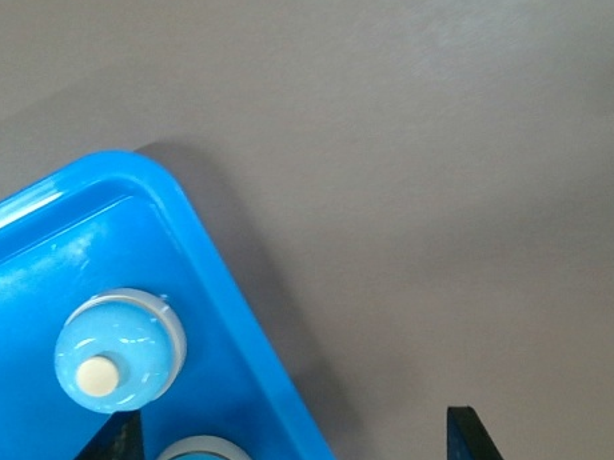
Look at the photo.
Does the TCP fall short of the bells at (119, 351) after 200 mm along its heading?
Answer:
No
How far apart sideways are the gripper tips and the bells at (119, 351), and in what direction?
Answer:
Left by 89 mm
